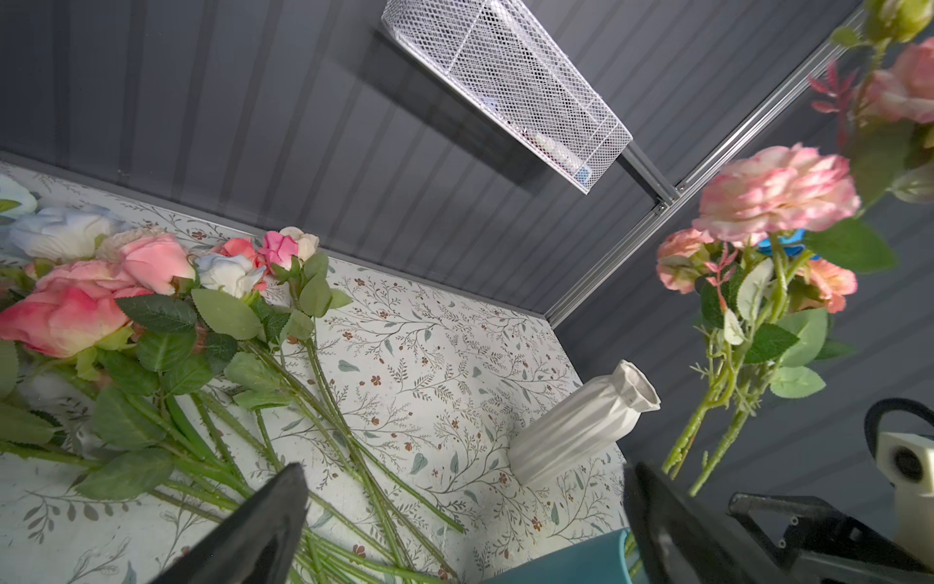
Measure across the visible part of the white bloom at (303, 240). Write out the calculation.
Physical span ≈ 5.4 cm
Edges: (292, 226), (313, 254)
Span in pixels = √((313 − 292)² + (254 − 226)²) = 35 px
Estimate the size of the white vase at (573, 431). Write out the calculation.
Physical span ≈ 24.7 cm
Edges: (513, 474), (647, 379)
Span in pixels = √((647 − 513)² + (474 − 379)²) = 164 px
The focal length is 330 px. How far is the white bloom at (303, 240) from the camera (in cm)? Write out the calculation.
Distance from the camera = focal length × physical span / span in pixels = 330 × 5.4 / 35 = 50.9 cm
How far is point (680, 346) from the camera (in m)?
0.778
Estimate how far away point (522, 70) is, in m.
0.479
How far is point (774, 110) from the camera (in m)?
0.721
